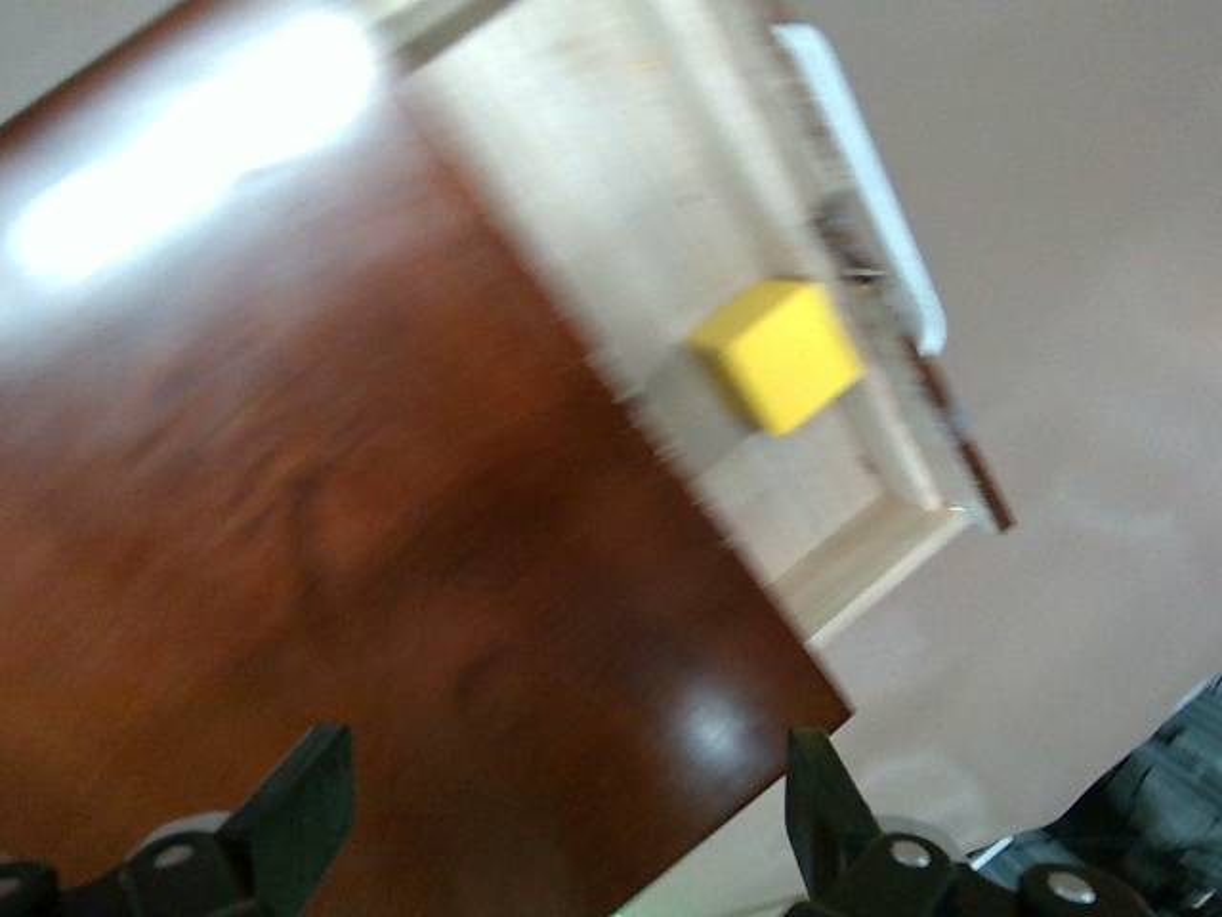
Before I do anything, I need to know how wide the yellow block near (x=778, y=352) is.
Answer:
The yellow block near (x=778, y=352) measures 6.0 centimeters across.
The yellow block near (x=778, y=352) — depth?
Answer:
The yellow block near (x=778, y=352) lies at roughly 32.6 centimeters from the camera.
